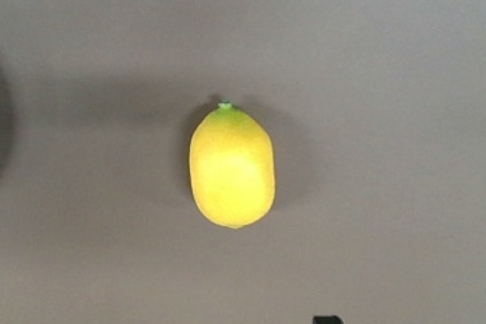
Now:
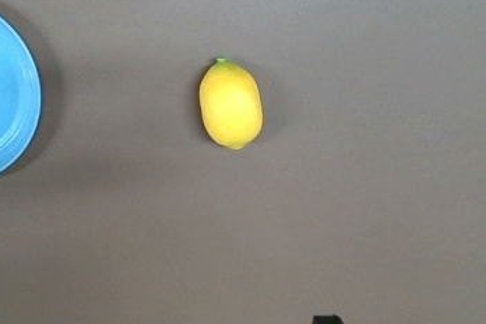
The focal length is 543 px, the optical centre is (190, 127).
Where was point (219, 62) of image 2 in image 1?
[221, 108]
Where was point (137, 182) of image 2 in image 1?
[108, 239]
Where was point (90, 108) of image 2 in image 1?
[48, 144]
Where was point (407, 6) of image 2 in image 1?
out of view
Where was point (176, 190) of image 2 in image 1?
[157, 254]
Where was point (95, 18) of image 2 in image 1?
[56, 28]
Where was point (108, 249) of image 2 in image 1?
[70, 309]
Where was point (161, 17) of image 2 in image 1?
[146, 34]
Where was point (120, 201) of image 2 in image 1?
[86, 259]
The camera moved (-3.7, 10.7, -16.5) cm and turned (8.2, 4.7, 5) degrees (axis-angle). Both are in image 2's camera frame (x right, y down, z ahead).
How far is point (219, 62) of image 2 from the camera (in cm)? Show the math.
Match in image 1: (221, 108)
Lens distortion: small
With the camera's turn undone = (221, 108) rotated by (-8.2, -4.7, -5) degrees = (178, 185)
Parallax in y = 185 − 62 = 123 px
Pixels from centre = 185 − 127 = 58 px
Depth = (focal length × move down − pixels from centre × move ahead) ÷ parallax = (543 × 10.7 − 58 × (-16.5)) ÷ 123 = (5810.1 − (-957)) ÷ 123 = 6767.1 ÷ 123 = 55.0 cm
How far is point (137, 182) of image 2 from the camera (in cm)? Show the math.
Match in image 1: (108, 239)
Lens distortion: small
With the camera's turn undone = (108, 239) rotated by (-8.2, -4.7, -5) degrees = (71, 335)
Parallax in y = 335 − 182 = 153 px
Pixels from centre = 335 − 127 = 208 px
Depth = (focal length × move down − pixels from centre × move ahead) ÷ parallax = (543 × 10.7 − 208 × (-16.5)) ÷ 153 = (5810.1 − (-3432)) ÷ 153 = 9242.1 ÷ 153 = 60.4 cm
